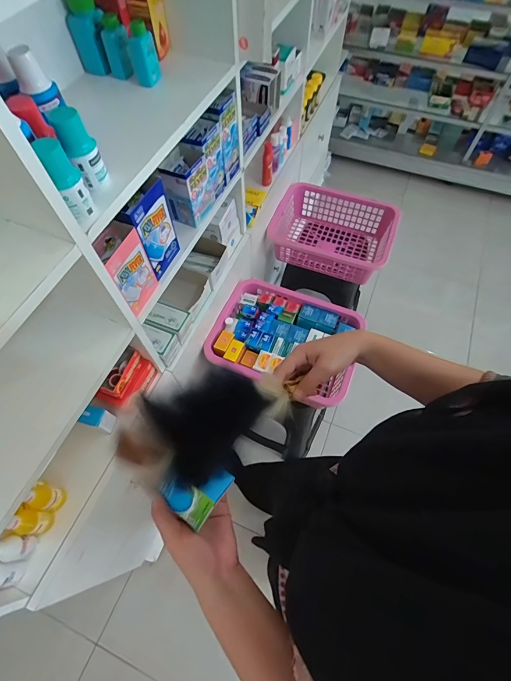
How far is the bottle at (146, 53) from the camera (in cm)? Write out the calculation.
Opposite edges: (133, 19), (151, 87)
Real span ≈ 12.1 cm
Span in pixels = √((151 - 133)² + (87 - 19)²) = 70 px
Focal length ≈ 340 px
Depth = focal length · real span / span in pixels = 340 · 12.1 / 70 = 58.8 cm
